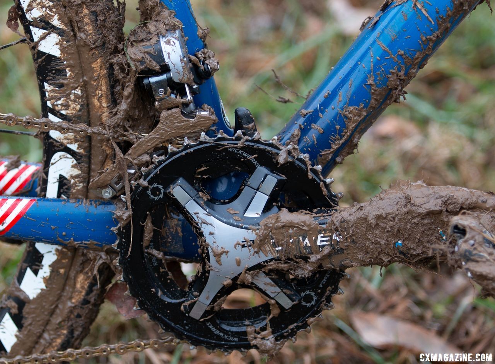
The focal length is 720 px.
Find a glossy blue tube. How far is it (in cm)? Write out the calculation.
Location: (59, 221)
Edges: (0, 217), (116, 224)
Apparent span = sqrt((116 - 0)^2 + (224 - 217)^2) = 116 px
Physical span ≈ 9.8 cm
Distance = focal length * physical span / apparent span = 720 * 9.8 / 116 = 60.8 cm
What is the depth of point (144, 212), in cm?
57.9
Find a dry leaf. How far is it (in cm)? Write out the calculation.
Location: (397, 333)
Edges: (351, 321), (461, 351)
Apparent span = sqrt((461 - 351)^2 + (351 - 321)^2) = 114 px
Physical span ≈ 13.1 cm
Distance = focal length * physical span / apparent span = 720 * 13.1 / 114 = 82.7 cm
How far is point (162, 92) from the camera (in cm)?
56.7
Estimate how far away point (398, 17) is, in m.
0.577
